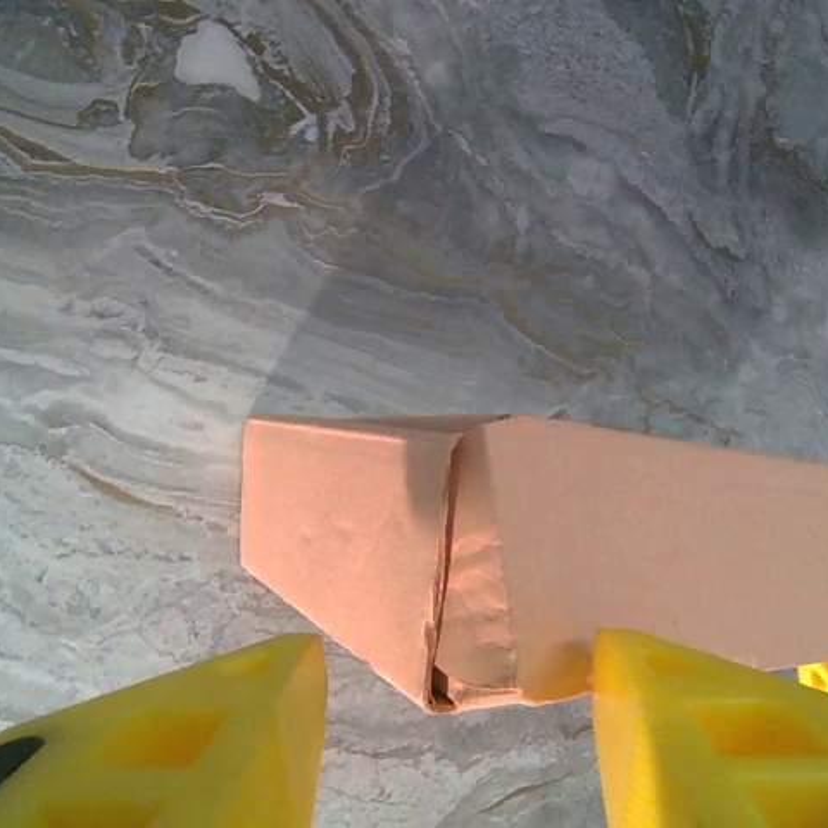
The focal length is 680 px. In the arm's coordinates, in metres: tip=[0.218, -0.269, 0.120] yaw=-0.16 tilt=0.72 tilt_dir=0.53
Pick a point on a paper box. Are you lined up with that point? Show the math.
Paper box: pixel (463, 551)
Where the gripper would land, going straight down: (394, 636)
Gap right in the picture ≈ 0.006 m
Gap up in the picture ≈ 0.015 m
Picture right, in the arm's axes = (cos(yaw), sin(yaw)) = (cos(-0.16), sin(-0.16)) = (0.987, -0.159)
Picture up, in the arm's axes = (-sin(yaw), cos(yaw)) = (0.159, 0.987)
Move = gap right · picture right + gap up · picture up = 0.006 · (0.987, -0.159) + 0.015 · (0.159, 0.987) = (0.008, 0.014) m
New position = tip + move = (0.218, -0.269) + (0.008, 0.014) = (0.226, -0.255) m
Distance to move = √(0.008² + 0.014²) = 0.016 m
Lined up (within 0.02 m)? 0.016 < 0.02, so yes
